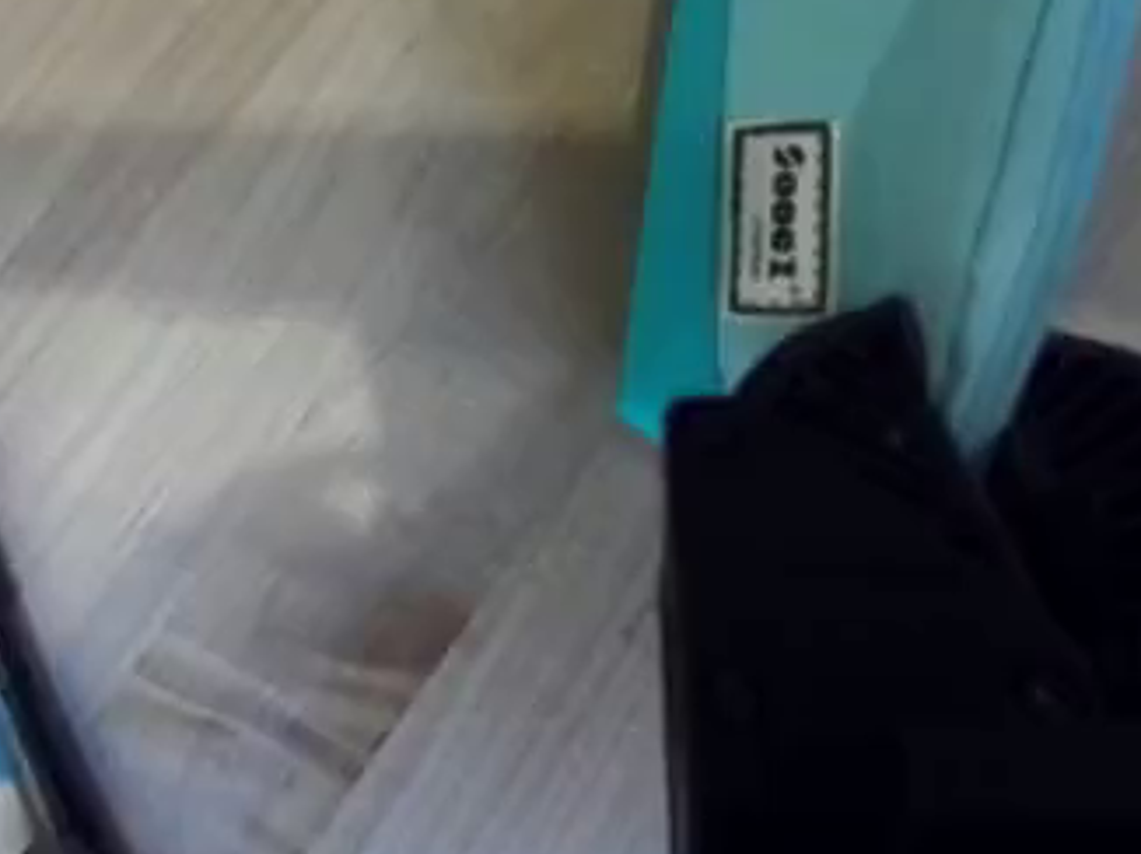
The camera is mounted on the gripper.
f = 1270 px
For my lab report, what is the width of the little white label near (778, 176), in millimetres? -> 17 mm, roughly.
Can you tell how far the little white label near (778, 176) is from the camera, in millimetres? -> It's about 205 mm away.
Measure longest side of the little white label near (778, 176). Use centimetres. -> I'd guess 3.0 cm.
